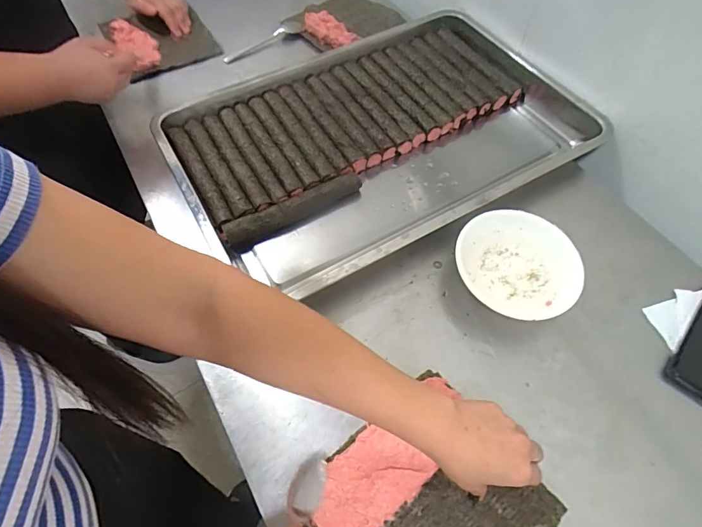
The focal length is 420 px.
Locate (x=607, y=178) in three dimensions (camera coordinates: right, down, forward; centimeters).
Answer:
(37.3, -12.4, 62.2)

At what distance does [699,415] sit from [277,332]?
472 mm

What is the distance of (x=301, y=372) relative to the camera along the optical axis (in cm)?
29.6

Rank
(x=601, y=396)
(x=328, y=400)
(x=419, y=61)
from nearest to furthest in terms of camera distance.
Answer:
1. (x=328, y=400)
2. (x=601, y=396)
3. (x=419, y=61)

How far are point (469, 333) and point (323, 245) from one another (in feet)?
0.704

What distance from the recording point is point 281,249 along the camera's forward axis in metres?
0.553

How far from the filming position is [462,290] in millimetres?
524

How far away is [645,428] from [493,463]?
219 millimetres

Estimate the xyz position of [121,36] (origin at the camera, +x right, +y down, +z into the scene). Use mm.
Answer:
(-427, -420, 759)

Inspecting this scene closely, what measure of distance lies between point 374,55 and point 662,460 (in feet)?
2.207

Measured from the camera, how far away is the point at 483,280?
20.32 inches

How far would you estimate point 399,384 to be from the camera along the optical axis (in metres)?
0.331

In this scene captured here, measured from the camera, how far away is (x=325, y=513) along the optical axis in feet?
1.321

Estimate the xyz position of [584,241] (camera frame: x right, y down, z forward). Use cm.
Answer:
(31.4, -3.0, 57.5)

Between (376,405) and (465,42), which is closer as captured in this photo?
(376,405)

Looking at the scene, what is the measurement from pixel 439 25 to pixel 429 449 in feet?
2.252

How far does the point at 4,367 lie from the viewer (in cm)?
16.1

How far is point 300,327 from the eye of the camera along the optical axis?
0.297 meters

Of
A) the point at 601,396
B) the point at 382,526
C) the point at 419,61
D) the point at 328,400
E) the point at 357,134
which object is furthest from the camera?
the point at 419,61

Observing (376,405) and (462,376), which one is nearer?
(376,405)

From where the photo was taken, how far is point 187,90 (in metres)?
0.731

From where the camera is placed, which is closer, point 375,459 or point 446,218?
point 375,459

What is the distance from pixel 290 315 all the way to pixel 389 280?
0.841 feet
